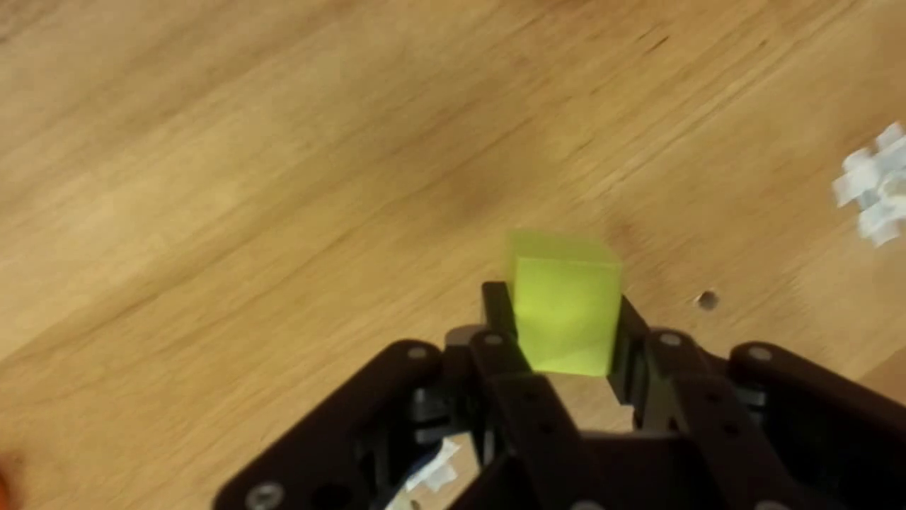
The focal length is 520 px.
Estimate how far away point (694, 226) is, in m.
0.22
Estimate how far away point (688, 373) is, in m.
0.11
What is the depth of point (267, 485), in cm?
8.1
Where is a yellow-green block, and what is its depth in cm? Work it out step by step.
Pixel: (566, 312)
Endpoints: (565, 234), (565, 373)
Size in pixels = 373 - 234 = 139 px
Physical size ~ 4.2 cm
Depth = focal length * physical size / size in pixels = 520 * 4.2 / 139 = 15.7 cm
